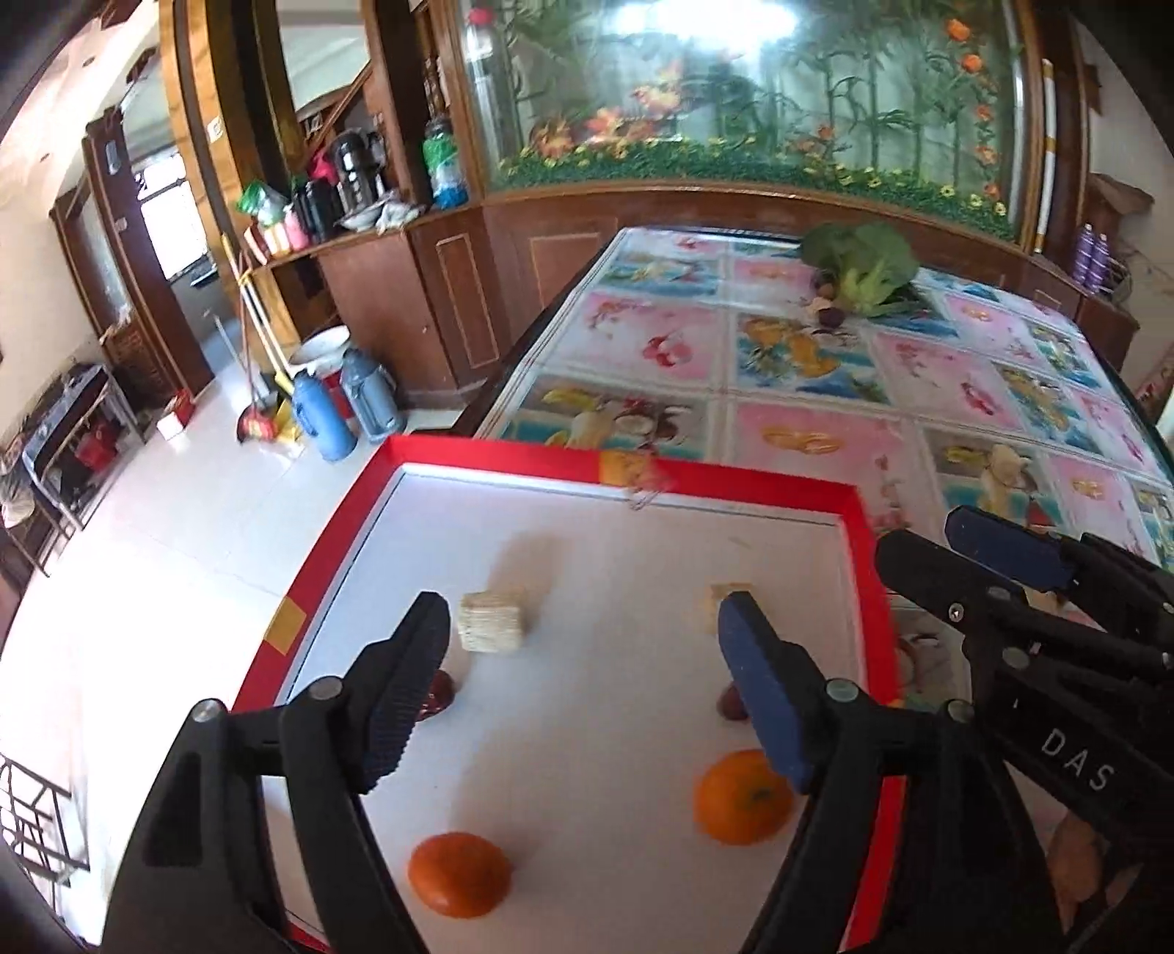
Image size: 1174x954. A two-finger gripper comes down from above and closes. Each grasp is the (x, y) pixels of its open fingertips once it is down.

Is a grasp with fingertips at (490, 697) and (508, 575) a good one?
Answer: Yes

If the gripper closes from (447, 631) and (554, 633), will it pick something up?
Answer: Yes

